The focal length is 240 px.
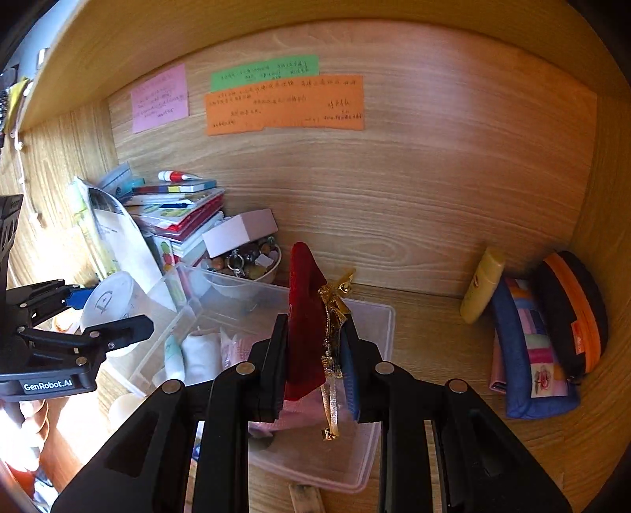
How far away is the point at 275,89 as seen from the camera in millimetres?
227

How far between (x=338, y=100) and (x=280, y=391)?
26.6 cm

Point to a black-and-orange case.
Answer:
(572, 311)

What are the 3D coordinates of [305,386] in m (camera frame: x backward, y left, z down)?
(-0.102, 0.003, 0.057)

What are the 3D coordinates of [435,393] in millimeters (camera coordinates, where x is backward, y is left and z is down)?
(-65, -41, 44)

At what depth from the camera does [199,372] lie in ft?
0.592

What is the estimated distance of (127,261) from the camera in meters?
0.297

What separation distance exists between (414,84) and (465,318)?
290 mm

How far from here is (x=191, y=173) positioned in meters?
0.328

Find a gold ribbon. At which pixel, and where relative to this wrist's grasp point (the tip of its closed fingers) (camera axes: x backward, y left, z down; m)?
[333, 327], offset (0.021, -0.009, -0.007)

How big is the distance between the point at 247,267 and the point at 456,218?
0.264 metres

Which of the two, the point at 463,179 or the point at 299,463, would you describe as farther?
the point at 463,179

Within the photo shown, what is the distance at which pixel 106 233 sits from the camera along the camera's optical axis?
0.922 feet

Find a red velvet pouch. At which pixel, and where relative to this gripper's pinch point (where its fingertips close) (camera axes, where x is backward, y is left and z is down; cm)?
[301, 311], offset (2.0, 0.6, -1.4)

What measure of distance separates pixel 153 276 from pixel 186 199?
11.7 centimetres

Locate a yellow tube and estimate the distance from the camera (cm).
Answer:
(483, 284), 23.5 cm

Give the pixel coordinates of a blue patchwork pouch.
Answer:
(528, 351)

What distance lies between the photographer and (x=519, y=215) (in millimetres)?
217

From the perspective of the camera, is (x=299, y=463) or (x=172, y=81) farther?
(x=172, y=81)

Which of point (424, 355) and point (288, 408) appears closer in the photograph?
point (288, 408)

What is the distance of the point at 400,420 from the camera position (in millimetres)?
52

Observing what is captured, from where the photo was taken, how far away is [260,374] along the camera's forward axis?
0.076 m
